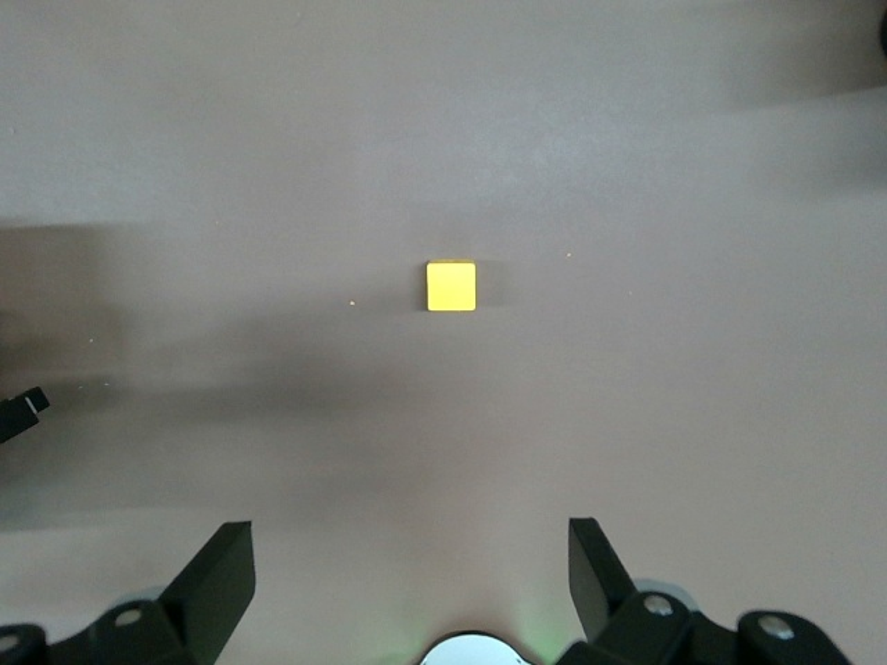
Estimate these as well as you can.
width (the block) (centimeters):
5
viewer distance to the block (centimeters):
56
